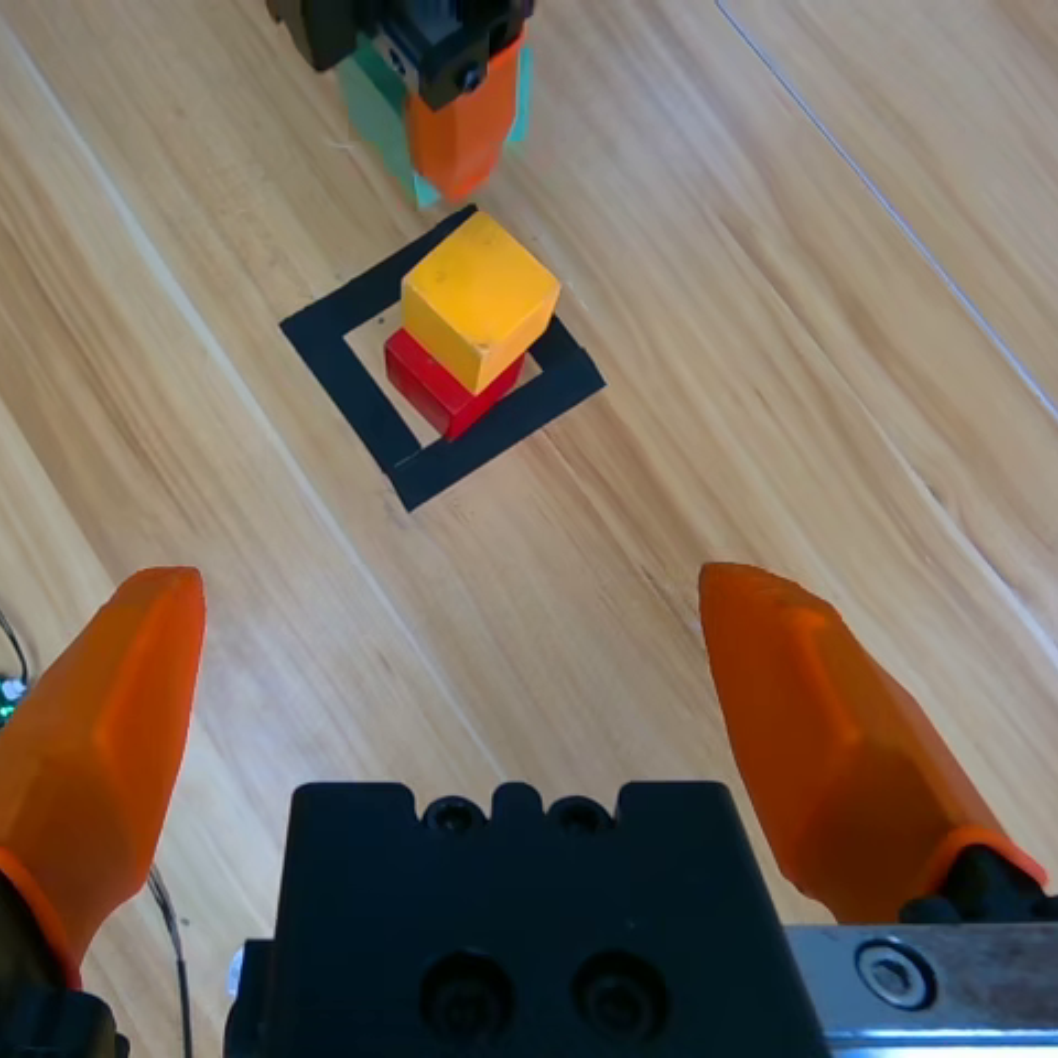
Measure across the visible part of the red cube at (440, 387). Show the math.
Actual span ≈ 4.7 cm
Opposite edges: (388, 376), (498, 400)
Span in the image = √((498 − 388)² + (400 − 376)²) = 113 px
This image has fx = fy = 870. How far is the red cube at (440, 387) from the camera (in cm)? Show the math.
Distance from the camera = focal length × actual span / span in the image = 870 × 4.7 / 113 = 36.2 cm
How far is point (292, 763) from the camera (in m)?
0.348
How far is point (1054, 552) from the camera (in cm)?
36.0
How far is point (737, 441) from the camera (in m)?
0.369
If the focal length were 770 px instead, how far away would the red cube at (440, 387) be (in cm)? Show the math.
Distance from the camera = focal length × actual span / span in the image = 770 × 4.7 / 113 = 32.0 cm
